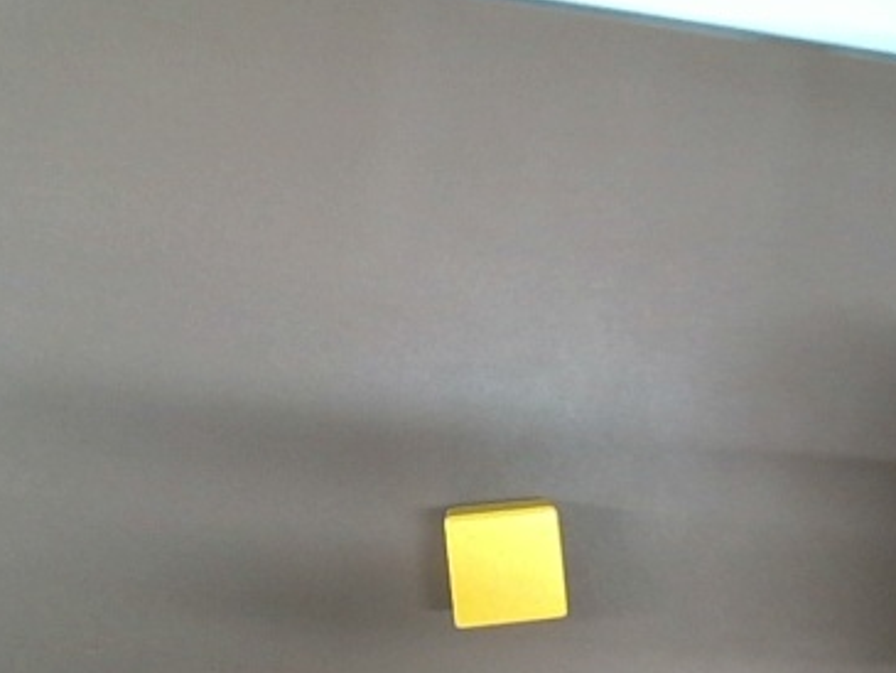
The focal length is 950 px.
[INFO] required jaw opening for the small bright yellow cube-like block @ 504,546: 4.9 centimetres
